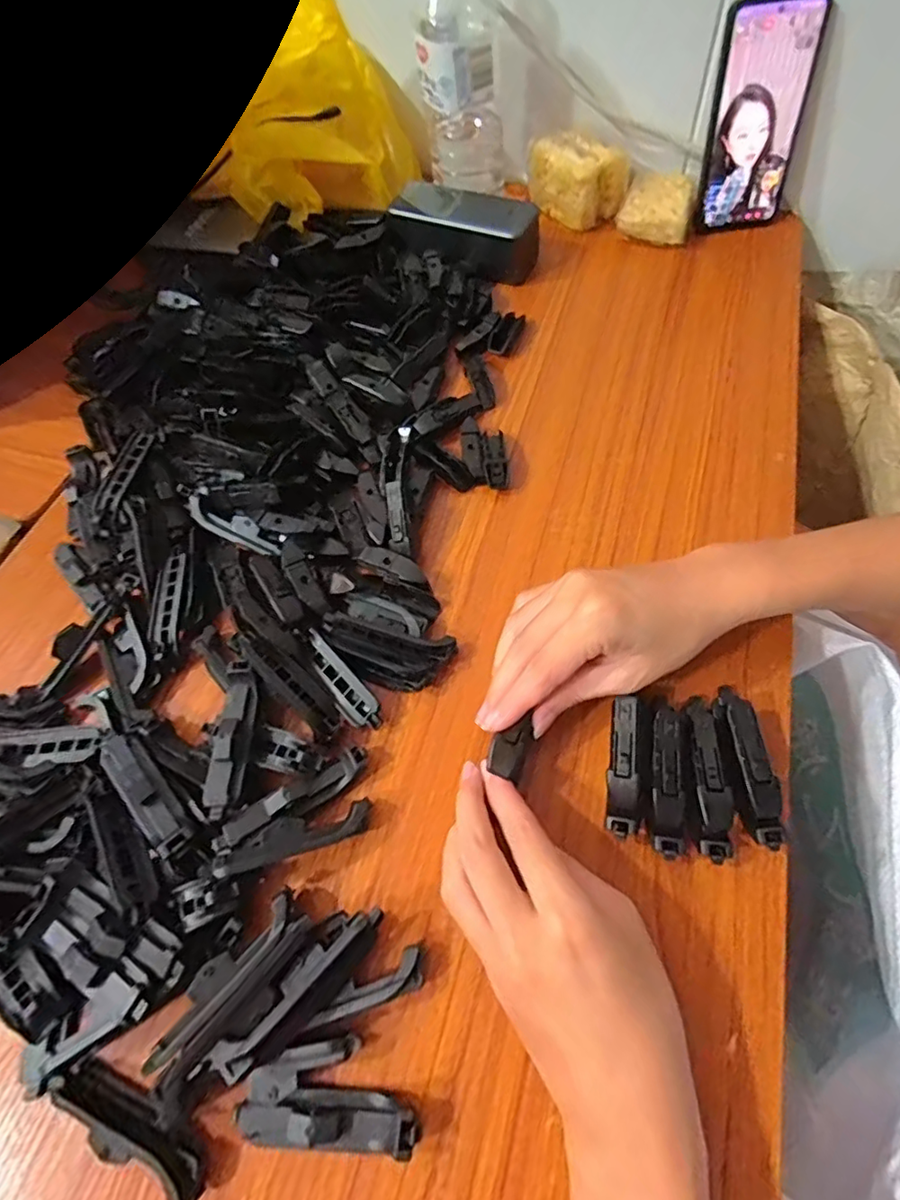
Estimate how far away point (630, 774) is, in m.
0.275
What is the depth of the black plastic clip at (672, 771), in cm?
27.8
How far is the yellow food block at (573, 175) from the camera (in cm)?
54.8
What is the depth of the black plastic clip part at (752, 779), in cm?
28.5
